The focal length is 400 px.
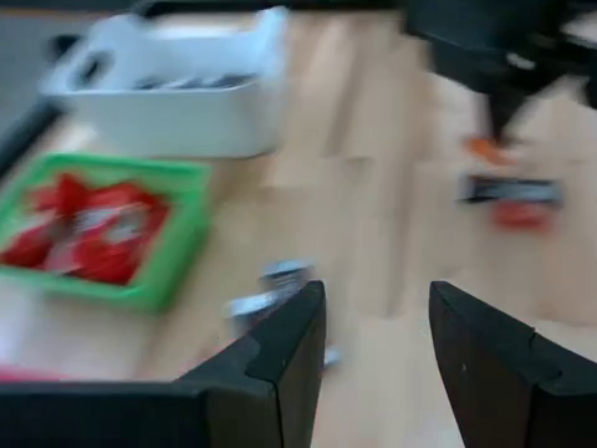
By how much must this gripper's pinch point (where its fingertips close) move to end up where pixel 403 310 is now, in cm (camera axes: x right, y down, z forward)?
(5.1, 4.0, 16.5)

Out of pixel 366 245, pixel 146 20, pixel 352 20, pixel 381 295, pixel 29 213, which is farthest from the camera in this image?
pixel 146 20

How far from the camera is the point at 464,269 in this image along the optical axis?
28.2cm

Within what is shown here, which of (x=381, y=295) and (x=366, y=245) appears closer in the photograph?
(x=381, y=295)

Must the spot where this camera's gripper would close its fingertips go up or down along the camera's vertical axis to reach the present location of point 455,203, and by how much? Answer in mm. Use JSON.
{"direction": "up", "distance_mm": 37}

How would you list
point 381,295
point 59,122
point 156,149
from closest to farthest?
1. point 381,295
2. point 156,149
3. point 59,122

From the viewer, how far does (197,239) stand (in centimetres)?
33.1

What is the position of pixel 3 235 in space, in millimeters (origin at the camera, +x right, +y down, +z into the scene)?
(-221, 9, 326)

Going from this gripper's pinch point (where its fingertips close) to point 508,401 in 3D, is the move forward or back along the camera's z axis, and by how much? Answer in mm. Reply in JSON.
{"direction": "back", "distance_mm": 46}

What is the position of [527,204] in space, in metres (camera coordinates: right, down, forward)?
(0.177, -0.015, 0.294)

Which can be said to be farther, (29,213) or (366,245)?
(29,213)

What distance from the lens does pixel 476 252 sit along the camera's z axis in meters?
0.289

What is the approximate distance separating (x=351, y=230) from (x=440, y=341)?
23.0 centimetres

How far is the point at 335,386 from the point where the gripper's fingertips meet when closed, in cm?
16.5

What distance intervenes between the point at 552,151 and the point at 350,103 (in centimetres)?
20.0

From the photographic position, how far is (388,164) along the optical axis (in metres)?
0.358

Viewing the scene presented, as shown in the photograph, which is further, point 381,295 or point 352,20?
point 352,20

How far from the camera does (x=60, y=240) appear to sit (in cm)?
31.9

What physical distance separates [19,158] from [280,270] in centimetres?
33.1

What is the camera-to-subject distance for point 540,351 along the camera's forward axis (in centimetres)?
6.3

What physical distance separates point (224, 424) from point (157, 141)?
38.7cm

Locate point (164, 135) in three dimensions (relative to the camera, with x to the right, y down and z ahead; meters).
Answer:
(-0.121, -0.081, 0.383)

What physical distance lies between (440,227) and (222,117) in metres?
0.204

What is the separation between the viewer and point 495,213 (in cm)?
30.0

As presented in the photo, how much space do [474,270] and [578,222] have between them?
95mm

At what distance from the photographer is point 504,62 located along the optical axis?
213mm

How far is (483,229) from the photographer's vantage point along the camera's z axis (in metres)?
0.299
